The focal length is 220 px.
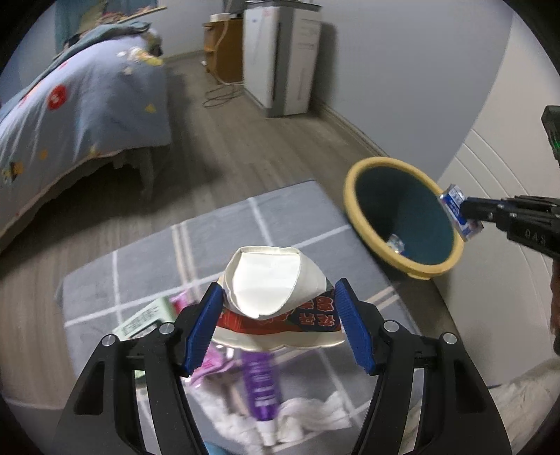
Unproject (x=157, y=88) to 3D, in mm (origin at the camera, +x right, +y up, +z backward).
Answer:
(-332, 385, -414)

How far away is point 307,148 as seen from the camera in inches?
32.30

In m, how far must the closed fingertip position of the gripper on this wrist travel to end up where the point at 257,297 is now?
0.02

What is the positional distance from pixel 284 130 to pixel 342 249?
0.75 m

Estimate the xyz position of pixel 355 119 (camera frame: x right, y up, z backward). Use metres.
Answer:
(0.325, 0.484, -0.802)

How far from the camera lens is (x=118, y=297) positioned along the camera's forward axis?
23.8 centimetres

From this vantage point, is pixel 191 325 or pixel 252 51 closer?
pixel 191 325

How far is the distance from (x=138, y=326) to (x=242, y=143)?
2.534 ft

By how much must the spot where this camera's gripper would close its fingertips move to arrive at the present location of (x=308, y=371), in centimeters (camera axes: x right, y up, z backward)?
(3.3, -13.3, -8.7)

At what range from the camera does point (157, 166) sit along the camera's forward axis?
650 millimetres

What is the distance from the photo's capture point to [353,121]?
82.1 centimetres

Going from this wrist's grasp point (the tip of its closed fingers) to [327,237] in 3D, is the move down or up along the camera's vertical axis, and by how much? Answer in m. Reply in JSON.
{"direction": "up", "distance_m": 0.025}

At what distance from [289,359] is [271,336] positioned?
12.3cm

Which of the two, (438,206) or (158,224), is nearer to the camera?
(438,206)

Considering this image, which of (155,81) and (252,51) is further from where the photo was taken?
(252,51)

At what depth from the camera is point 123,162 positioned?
20.42 inches

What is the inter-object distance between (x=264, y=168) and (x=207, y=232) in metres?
0.48

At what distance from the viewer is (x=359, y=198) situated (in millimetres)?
436

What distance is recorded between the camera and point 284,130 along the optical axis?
0.88m

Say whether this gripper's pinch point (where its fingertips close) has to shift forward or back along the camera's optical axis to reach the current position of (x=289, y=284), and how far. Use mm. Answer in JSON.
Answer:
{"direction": "back", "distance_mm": 21}

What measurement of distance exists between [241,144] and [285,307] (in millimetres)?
817

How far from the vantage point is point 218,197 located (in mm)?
646

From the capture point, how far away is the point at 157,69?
15.01 inches

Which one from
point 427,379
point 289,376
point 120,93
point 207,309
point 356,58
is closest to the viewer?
point 427,379

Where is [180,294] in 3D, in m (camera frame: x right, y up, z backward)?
(-0.120, -0.076, -0.232)

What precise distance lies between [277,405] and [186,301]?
161 millimetres

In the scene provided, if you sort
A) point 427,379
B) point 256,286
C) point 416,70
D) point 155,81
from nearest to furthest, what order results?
point 427,379 → point 256,286 → point 155,81 → point 416,70
